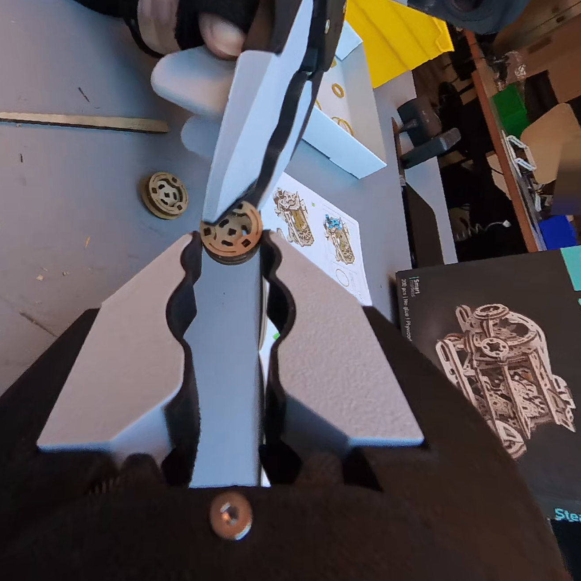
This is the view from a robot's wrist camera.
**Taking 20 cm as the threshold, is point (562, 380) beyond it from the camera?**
yes

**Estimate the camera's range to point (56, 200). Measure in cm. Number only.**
14.8

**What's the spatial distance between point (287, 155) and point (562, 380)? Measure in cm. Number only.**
27.1

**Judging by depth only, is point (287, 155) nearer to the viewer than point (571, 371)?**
yes

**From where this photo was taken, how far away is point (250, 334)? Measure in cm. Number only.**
22.6

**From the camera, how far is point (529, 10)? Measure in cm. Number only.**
484.5

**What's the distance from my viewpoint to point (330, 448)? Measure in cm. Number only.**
6.9

